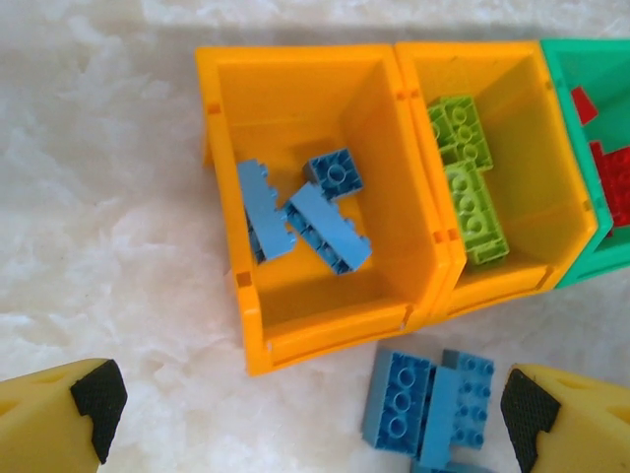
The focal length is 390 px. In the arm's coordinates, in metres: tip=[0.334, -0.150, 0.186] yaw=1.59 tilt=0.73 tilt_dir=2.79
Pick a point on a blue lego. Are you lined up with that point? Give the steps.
Blue lego: pixel (316, 217)
Going straight down, the gripper lands at: (229, 343)
Error right in the picture ≈ 0.047 m
Error up in the picture ≈ 0.080 m
Picture right, in the arm's axes = (cos(yaw), sin(yaw)) = (cos(1.59), sin(1.59)) = (-0.019, 1.000)
Picture up, in the arm's axes = (-sin(yaw), cos(yaw)) = (-1.000, -0.019)
Move = error right · picture right + error up · picture up = 0.047 · (-0.019, 1.000) + 0.080 · (-1.000, -0.019) = (-0.081, 0.045) m
Goal = tip + move = (0.334, -0.150) + (-0.081, 0.045) = (0.253, -0.105) m
Length of the move = √((-0.081)² + 0.045²) = 0.093 m
Lined up (within 0.02 m)? 0.093 ≥ 0.02, so no
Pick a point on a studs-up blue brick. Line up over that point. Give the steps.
Studs-up blue brick: pixel (333, 171)
Going straight down, the gripper lands at: (229, 343)
Error right in the picture ≈ 0.063 m
Error up in the picture ≈ 0.118 m
Picture right, in the arm's axes = (cos(yaw), sin(yaw)) = (cos(1.59), sin(1.59)) = (-0.019, 1.000)
Picture up, in the arm's axes = (-sin(yaw), cos(yaw)) = (-1.000, -0.019)
Move = error right · picture right + error up · picture up = 0.063 · (-0.019, 1.000) + 0.118 · (-1.000, -0.019) = (-0.119, 0.061) m
Goal = tip + move = (0.334, -0.150) + (-0.119, 0.061) = (0.215, -0.089) m
Length of the move = √((-0.119)² + 0.061²) = 0.134 m
Lined up before moving (within 0.02 m)? 0.134 ≥ 0.02, so no
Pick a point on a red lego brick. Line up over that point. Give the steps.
Red lego brick: pixel (587, 112)
Going straight down, the gripper lands at: (229, 343)
Error right in the picture ≈ 0.297 m
Error up in the picture ≈ 0.197 m
Picture right, in the arm's axes = (cos(yaw), sin(yaw)) = (cos(1.59), sin(1.59)) = (-0.019, 1.000)
Picture up, in the arm's axes = (-sin(yaw), cos(yaw)) = (-1.000, -0.019)
Move = error right · picture right + error up · picture up = 0.297 · (-0.019, 1.000) + 0.197 · (-1.000, -0.019) = (-0.203, 0.293) m
Goal = tip + move = (0.334, -0.150) + (-0.203, 0.293) = (0.131, 0.143) m
Length of the move = √((-0.203)² + 0.293²) = 0.356 m
Lined up before moving (within 0.02 m)? 0.356 ≥ 0.02, so no
